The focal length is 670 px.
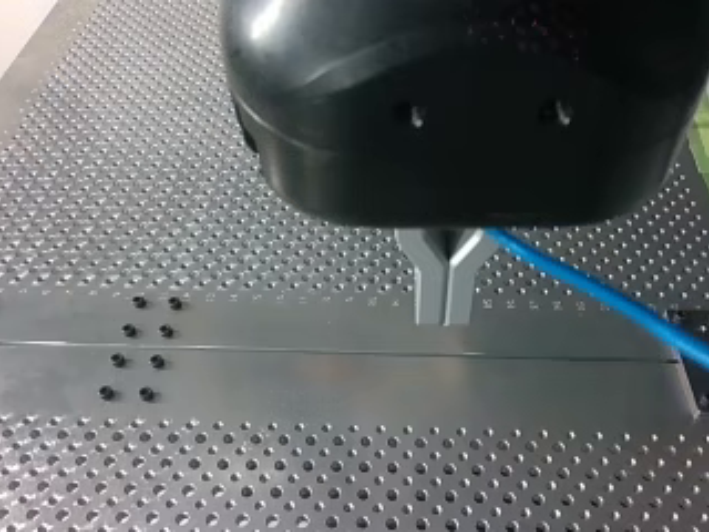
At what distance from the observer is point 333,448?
1.584 feet

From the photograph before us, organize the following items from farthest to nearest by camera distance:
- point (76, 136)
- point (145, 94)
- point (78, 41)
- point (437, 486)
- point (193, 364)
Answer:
point (78, 41) > point (145, 94) > point (76, 136) > point (193, 364) > point (437, 486)

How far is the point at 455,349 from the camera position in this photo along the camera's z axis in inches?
21.29

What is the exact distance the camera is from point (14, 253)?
24.68 inches

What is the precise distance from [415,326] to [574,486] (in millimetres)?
176

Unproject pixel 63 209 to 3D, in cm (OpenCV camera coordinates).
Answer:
(-27.9, -5.4, 66.7)

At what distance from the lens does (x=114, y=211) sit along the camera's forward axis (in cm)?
66.4

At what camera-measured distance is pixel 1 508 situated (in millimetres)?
462

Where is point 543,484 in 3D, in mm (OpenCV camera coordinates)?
(132, 152, 460)

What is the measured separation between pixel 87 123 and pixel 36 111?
0.064 m

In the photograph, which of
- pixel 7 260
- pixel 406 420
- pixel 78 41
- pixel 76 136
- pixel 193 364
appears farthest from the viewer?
pixel 78 41

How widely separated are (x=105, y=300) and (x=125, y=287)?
0.065ft

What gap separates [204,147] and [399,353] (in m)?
0.337

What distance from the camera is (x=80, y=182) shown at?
0.694 m

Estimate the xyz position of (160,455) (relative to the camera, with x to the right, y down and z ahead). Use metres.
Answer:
(-0.137, 0.135, 0.484)

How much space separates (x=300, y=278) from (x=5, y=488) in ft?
0.884

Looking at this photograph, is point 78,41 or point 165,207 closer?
point 165,207

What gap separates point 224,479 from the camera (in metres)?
0.469

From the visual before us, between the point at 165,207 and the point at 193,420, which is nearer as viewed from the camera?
the point at 193,420

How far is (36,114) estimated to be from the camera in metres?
0.776

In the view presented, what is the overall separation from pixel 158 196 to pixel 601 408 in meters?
0.455

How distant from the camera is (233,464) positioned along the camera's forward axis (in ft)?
1.565

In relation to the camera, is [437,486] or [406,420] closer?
[437,486]
